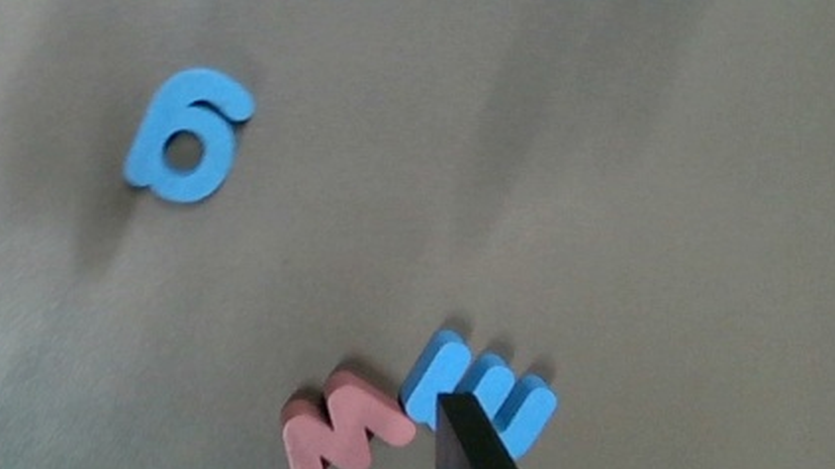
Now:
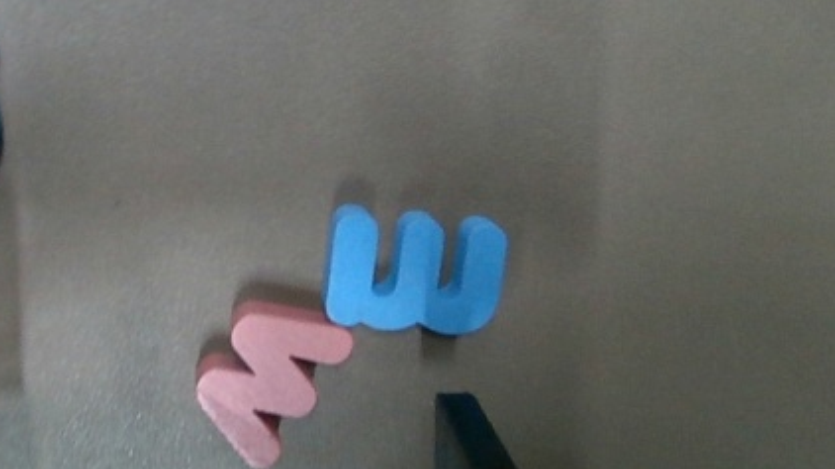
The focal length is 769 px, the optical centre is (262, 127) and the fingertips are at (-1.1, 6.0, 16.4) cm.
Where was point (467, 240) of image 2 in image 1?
[528, 393]
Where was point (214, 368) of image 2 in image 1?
[305, 414]
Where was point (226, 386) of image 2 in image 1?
[308, 431]
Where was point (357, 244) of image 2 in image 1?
[449, 366]
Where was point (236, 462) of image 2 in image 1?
out of view
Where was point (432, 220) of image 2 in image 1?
[509, 370]
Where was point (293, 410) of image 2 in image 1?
[349, 467]
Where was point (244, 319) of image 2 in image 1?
[344, 386]
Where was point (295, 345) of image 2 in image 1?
[372, 420]
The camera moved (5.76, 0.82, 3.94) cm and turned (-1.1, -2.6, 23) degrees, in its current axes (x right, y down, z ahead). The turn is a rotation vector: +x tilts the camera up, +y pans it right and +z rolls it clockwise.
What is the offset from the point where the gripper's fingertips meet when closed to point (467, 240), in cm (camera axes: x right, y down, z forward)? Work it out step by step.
Same point in image 1: (528, 393)
Lens distortion: small
With the camera's turn undone = (528, 393) rotated by (1.1, 2.6, -23) degrees = (647, 249)
Parallax in x = 647 - 467 = 180 px
Pixels from centre = 647 - 262 = 385 px
Depth = (focal length * move right - pixels from centre * move ahead) / parallax = (769 * 5.76 - 385 * 3.94) / 180 = (4429.44 - 1516.9) / 180 = 2912.54 / 180 = 16.2 cm
Right of the camera = (x - centre x) * depth / focal length = (467 - 262) * 16.2 / 769 = 4.3 cm
Down from the camera = (y - centre y) * depth / focal length = (240 - 127) * 16.2 / 769 = 2.4 cm
Offset = (right, down, depth) - fingertips = (4.3, 2.4, 16.2) - (-1.1, 6.0, 16.4) = (5.4, -3.6, -0.2) cm
Between the fingers? no
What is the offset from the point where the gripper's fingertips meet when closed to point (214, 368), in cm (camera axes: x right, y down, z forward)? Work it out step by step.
Same point in image 1: (305, 414)
Lens distortion: small
With the camera's turn undone = (305, 414) rotated by (1.1, 2.6, -23) degrees = (445, 353)
Parallax in x = 445 - 214 = 231 px
Pixels from centre = 445 - 262 = 183 px
Depth = (focal length * move right - pixels from centre * move ahead) / parallax = (769 * 5.76 - 183 * 3.94) / 231 = (4429.44 - 721.02) / 231 = 3708.42 / 231 = 16.1 cm
Right of the camera = (x - centre x) * depth / focal length = (214 - 262) * 16.1 / 769 = -1.0 cm
Down from the camera = (y - centre y) * depth / focal length = (368 - 127) * 16.1 / 769 = 5.0 cm
Offset = (right, down, depth) - fingertips = (-1.0, 5.0, 16.1) - (-1.1, 6.0, 16.4) = (0.1, -1.0, -0.3) cm
Between the fingers? yes
